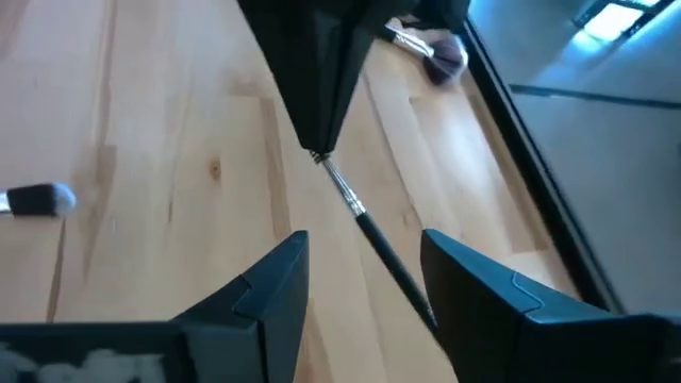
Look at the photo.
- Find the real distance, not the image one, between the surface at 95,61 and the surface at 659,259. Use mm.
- 2217 mm
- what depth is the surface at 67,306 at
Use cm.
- 17.6 cm
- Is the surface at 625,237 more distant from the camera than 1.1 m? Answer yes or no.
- yes
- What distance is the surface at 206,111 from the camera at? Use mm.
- 259 mm
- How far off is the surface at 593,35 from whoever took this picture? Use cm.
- 265.1 cm
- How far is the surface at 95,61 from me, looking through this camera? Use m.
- 0.251 m
